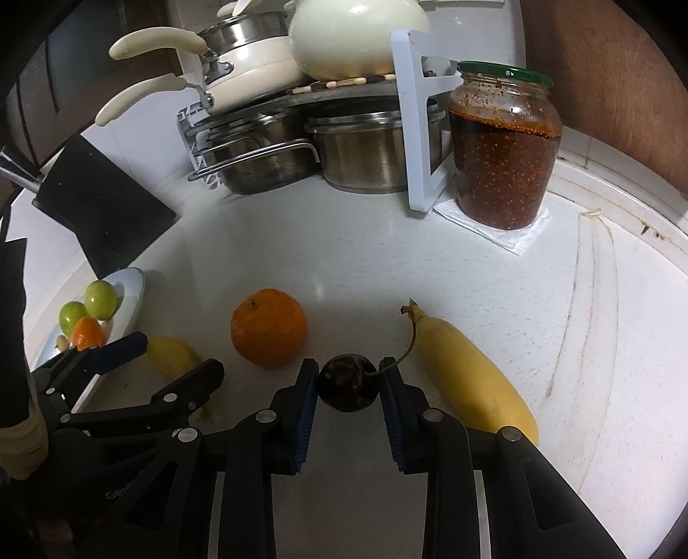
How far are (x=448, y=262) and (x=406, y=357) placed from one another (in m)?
0.088

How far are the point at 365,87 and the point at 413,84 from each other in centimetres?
4.7

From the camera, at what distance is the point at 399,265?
0.201m

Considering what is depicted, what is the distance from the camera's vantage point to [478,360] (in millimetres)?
110

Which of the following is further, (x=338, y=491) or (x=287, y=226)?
(x=287, y=226)

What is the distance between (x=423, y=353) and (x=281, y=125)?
12.27 inches

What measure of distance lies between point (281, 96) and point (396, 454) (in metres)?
0.354

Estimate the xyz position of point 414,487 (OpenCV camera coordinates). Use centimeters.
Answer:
(3.2, 9.2, 10.0)

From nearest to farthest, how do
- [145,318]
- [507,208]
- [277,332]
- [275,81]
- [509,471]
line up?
[509,471]
[277,332]
[507,208]
[145,318]
[275,81]

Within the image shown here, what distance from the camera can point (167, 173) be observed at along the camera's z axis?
0.378 meters

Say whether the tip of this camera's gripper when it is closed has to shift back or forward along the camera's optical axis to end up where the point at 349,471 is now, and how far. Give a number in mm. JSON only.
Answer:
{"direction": "back", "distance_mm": 18}

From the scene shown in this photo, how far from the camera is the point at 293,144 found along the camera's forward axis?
0.275 m

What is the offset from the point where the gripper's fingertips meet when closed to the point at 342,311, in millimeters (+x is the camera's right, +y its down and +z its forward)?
(-5, -26, 51)

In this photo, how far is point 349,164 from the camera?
0.864 feet

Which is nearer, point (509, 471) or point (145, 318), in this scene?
point (509, 471)

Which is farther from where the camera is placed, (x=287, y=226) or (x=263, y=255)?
(x=287, y=226)

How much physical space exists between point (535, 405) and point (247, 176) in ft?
1.306

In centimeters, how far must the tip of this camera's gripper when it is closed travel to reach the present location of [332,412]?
2.9

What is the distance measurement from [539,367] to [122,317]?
1.252 ft

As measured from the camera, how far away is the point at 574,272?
6.38 inches

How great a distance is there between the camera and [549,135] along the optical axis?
5.03 inches

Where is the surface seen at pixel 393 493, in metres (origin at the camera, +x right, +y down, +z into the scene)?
(0.022, 0.095, 0.100)

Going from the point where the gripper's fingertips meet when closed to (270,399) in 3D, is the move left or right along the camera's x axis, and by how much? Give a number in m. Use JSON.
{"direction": "left", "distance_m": 0.047}

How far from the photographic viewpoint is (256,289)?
21.1 centimetres

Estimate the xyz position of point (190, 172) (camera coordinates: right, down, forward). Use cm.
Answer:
(-30.9, -24.2, 41.4)

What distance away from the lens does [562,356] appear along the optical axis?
0.124 metres

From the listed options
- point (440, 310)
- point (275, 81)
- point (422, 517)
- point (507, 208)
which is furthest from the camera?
point (275, 81)
